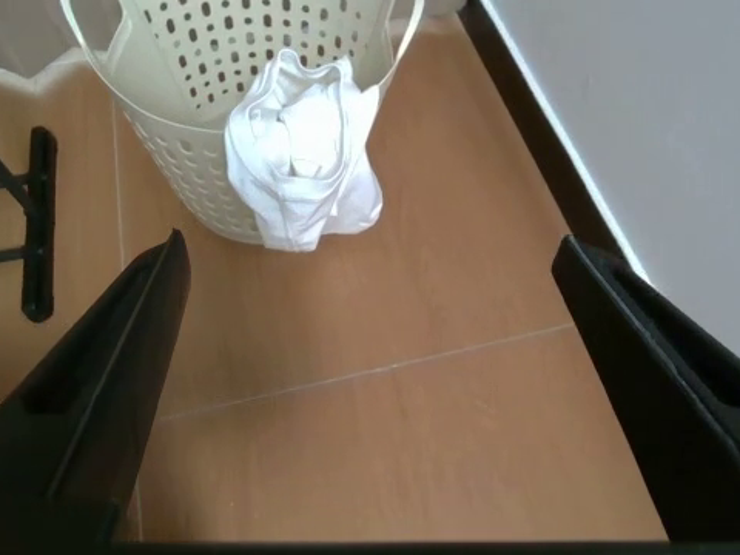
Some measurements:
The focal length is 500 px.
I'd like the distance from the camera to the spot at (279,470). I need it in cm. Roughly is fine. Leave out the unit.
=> 75
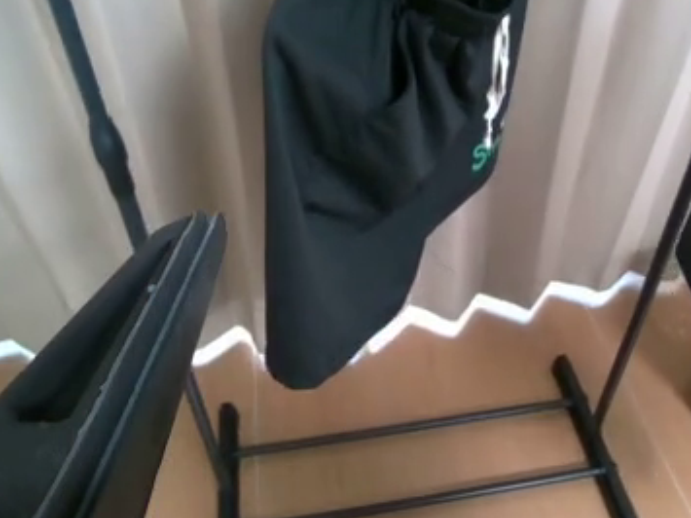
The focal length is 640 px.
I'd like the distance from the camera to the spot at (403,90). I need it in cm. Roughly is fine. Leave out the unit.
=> 62
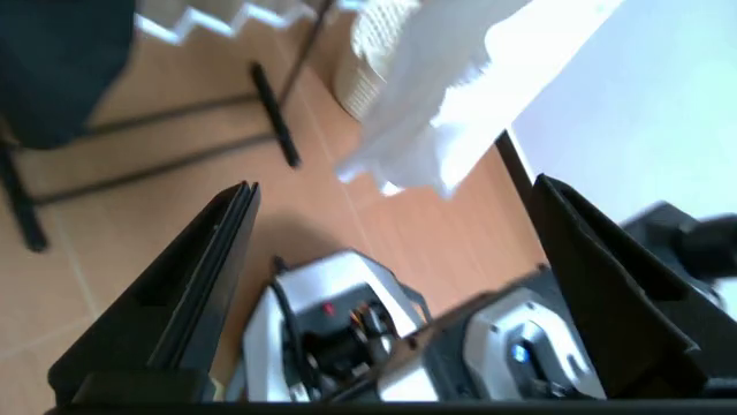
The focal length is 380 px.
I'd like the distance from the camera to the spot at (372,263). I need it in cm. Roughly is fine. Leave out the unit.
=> 113
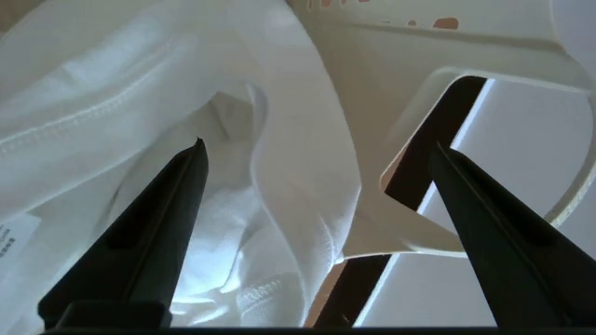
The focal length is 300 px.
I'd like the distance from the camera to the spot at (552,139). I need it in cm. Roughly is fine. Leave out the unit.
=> 49
